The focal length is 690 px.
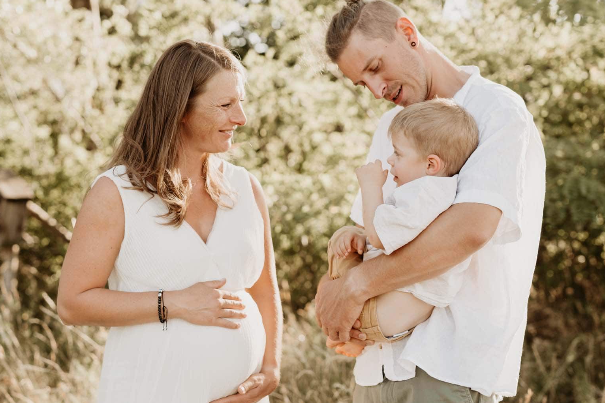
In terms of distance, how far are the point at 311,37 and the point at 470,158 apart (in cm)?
99

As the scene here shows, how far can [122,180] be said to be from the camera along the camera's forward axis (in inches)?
91.4

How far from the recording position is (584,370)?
16.8ft

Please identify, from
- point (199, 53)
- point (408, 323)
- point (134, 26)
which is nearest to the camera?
point (408, 323)

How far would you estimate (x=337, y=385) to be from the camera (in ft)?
11.9

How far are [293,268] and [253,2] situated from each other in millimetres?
2564

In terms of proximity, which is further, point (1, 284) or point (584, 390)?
point (1, 284)

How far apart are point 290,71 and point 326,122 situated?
20.4 inches

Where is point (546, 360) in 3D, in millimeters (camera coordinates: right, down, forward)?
(1833, 1200, 5294)

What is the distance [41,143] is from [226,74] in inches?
205

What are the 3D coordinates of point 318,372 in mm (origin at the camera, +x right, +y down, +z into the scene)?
(103, 1116, 4545)

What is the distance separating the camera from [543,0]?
198 inches

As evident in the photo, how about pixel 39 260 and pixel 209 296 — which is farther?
pixel 39 260

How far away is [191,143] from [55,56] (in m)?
4.18

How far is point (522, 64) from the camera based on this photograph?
5.40 meters

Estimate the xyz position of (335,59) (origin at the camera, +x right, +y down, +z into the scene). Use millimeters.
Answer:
(113, -487, 2370)

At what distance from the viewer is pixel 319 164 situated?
5889 millimetres

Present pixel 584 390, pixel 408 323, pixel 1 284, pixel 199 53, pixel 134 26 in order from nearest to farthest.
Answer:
pixel 408 323
pixel 199 53
pixel 584 390
pixel 1 284
pixel 134 26

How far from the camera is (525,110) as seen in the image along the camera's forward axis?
1979mm

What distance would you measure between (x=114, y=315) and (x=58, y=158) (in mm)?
5151

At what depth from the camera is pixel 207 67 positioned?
2.44 m

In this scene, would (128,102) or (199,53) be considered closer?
(199,53)

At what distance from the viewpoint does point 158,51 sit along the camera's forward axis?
6095 mm
